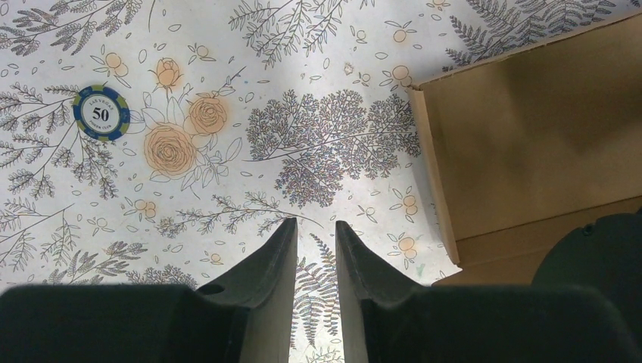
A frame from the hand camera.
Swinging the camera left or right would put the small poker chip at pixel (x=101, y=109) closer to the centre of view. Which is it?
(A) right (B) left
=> B
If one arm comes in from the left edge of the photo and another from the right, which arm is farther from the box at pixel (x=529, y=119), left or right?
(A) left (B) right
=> A
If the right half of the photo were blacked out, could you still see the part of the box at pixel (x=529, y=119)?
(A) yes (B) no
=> B
